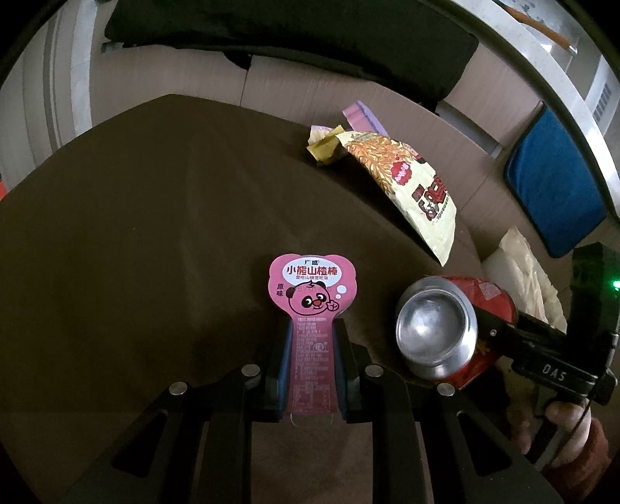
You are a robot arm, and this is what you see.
Q: Estimate the distance between the camera and the brown cushion seen at (155, 217). Reply in plain English.
A: Looks like 14.3cm.
Q: Estimate the distance between the camera and the pink bear-print snack wrapper seen at (312, 295). Reply in plain English.
A: Looks like 12.8cm.
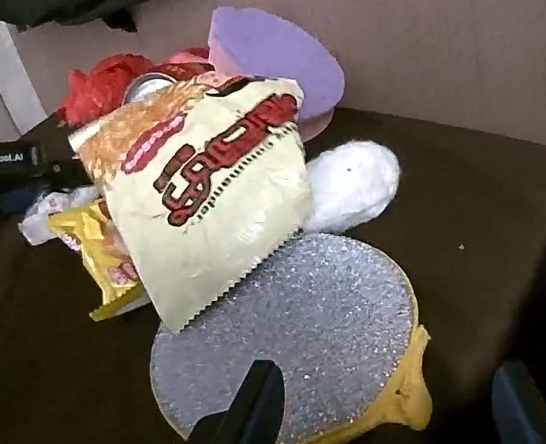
Q: Estimate the distance between the camera and the yellow wrapper seen at (106, 264). Reply in plain English.
A: Looks like 23.3cm.
Q: Estimate the distance between the camera and the purple disc seen at (272, 50). Reply in plain English.
A: Looks like 30.2cm.
